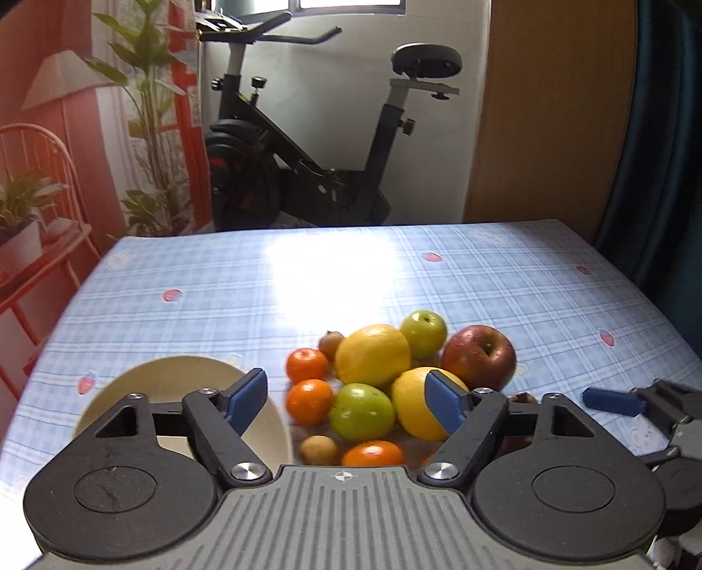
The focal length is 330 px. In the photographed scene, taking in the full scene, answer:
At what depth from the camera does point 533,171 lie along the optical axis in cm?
51.3

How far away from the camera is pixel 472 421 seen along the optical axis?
0.08 m

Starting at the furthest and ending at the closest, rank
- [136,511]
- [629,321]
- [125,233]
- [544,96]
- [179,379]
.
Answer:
[125,233], [544,96], [629,321], [179,379], [136,511]

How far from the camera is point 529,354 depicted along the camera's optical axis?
0.28 meters

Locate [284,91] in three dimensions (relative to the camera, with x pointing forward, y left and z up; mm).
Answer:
(992, 236, 726)

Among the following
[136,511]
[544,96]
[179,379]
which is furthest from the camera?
[544,96]

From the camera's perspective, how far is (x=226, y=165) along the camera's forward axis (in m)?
0.99

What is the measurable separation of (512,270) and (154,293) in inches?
17.54

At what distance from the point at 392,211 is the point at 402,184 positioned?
111mm

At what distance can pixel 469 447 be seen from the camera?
6.8cm

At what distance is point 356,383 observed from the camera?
0.21 metres

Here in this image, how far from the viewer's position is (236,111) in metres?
0.88

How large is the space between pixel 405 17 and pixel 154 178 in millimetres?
932

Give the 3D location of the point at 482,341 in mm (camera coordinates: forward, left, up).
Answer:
(230, -98, -34)

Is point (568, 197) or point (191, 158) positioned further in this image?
point (191, 158)

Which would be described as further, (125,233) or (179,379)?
(125,233)

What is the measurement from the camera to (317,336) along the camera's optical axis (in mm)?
301

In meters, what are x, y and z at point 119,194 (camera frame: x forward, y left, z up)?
(0.636, 0.570, 0.251)

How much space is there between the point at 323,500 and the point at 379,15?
121.5cm

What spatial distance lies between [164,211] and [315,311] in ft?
2.41

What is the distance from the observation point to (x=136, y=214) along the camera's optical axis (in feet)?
2.33

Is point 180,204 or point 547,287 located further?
point 180,204

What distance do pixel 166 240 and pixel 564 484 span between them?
527mm
